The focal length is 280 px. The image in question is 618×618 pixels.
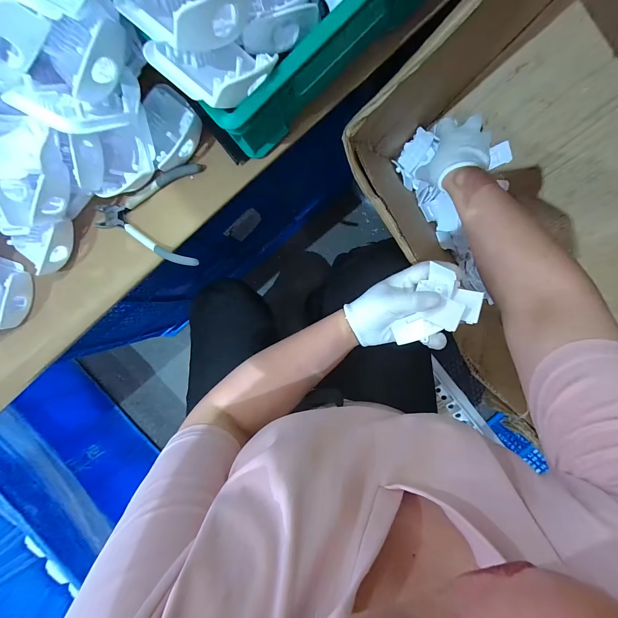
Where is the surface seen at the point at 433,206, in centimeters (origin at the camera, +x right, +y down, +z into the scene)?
(23.3, -19.2, 52.8)

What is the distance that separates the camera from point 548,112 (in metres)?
0.438

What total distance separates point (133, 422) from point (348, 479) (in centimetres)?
96.8

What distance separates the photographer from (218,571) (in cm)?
15.8

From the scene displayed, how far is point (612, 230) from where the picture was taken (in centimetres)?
46.2

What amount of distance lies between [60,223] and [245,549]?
0.393 meters

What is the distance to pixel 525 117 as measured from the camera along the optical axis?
1.483 ft

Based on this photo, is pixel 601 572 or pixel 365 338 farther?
pixel 365 338

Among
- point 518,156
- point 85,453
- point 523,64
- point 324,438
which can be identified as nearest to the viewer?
point 324,438

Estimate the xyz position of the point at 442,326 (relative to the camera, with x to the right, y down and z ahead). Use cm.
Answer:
(15.7, 2.1, 33.2)

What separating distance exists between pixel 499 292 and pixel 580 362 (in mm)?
123

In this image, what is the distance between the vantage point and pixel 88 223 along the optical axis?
0.361 m

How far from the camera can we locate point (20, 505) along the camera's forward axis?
1.806 feet

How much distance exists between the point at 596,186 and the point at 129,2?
0.648 meters

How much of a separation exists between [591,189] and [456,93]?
0.269 meters

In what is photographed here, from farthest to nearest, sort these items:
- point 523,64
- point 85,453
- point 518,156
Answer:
point 85,453, point 518,156, point 523,64

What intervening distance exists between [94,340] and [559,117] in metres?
0.903

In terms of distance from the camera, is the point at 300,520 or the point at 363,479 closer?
the point at 300,520

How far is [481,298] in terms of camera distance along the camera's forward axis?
310 millimetres

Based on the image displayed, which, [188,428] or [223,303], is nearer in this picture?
[188,428]

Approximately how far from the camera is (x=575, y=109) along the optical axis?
42.3 cm

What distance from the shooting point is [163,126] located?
0.336 metres

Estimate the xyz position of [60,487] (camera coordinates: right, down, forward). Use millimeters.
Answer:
(-539, 386, 609)
